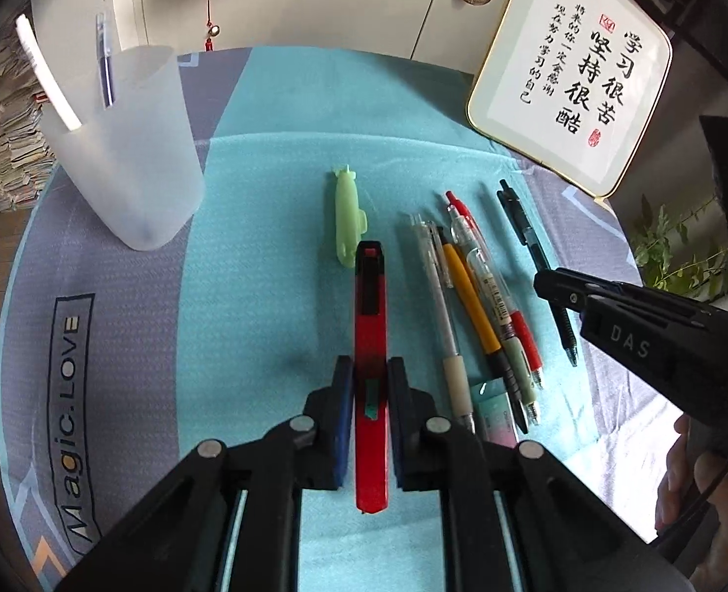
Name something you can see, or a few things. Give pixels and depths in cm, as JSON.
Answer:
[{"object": "frosted cup", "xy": [136, 165], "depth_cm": 9.4}, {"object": "red utility knife", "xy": [371, 289], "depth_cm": 13.4}, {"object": "framed calligraphy board", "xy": [569, 77], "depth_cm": 17.5}, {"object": "small pastel packet", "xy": [495, 407], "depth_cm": 13.9}]

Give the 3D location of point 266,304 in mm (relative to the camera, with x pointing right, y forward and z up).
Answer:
(-49, 147, -5)

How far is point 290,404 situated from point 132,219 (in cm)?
12.3

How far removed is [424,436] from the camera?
0.242ft

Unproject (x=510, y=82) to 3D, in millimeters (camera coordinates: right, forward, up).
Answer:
(130, 197, 192)

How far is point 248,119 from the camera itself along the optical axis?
0.194m

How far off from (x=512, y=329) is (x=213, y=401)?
0.162 metres

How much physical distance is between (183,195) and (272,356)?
101mm

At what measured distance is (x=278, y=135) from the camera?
7.49 inches

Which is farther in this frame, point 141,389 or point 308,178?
point 308,178

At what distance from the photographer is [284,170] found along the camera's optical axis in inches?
7.07

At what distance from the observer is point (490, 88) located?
20.6cm

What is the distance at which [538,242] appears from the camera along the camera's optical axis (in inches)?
7.01

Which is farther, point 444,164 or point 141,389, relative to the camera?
point 444,164

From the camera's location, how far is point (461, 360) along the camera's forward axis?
0.485 feet

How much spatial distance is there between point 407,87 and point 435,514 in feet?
1.132

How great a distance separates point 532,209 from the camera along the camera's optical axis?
0.700 feet

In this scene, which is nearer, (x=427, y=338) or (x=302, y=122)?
(x=427, y=338)
